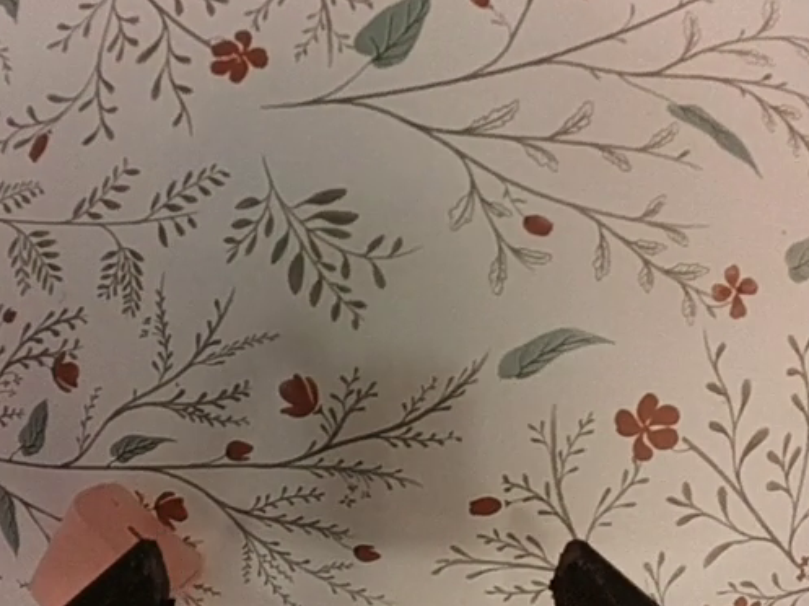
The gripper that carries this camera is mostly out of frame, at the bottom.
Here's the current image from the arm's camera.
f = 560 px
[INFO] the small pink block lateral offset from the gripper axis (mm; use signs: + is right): -75
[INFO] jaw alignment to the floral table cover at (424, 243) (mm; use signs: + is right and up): [+17, +36]
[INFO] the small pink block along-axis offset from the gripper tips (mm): 39
